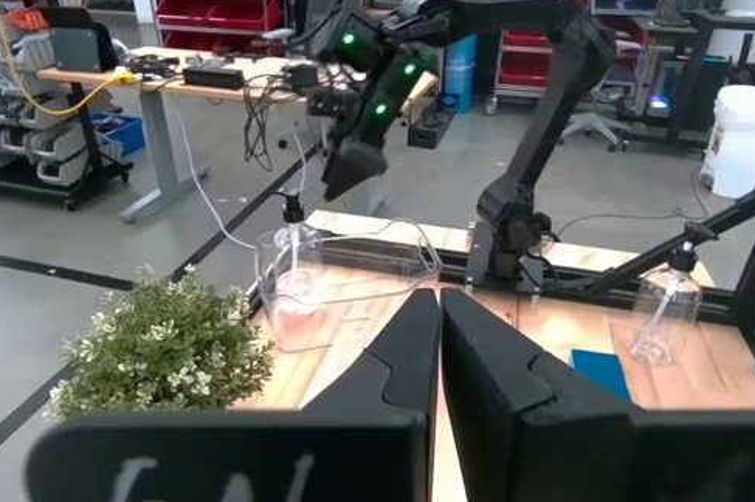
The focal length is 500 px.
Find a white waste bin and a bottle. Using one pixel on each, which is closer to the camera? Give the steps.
White waste bin: pixel (754, 113), depth ≈ 284.9 cm
Bottle: pixel (667, 298), depth ≈ 66.5 cm
Comparison: 66.5 < 284.9
Closer to the camera: bottle
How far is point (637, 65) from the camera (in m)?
3.607
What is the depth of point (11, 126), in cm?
265.9
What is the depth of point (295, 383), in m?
0.646
